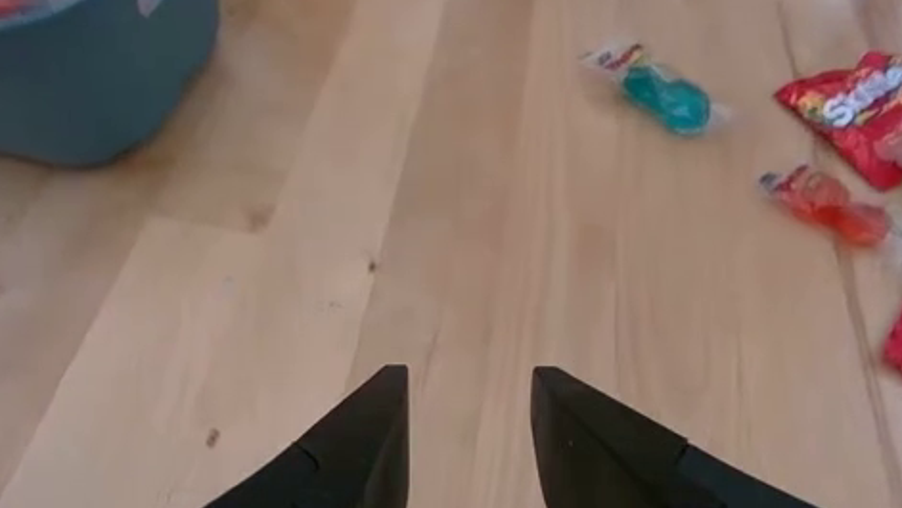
Which way, left or right, is the correct direction to pan the camera to centre the teal bin seen at x=66, y=87?
Left
Suppose the image were accidentally flipped top-to-bottom. On which side of centre would the red candy packet seen at x=862, y=104 then be, left or right?
Right
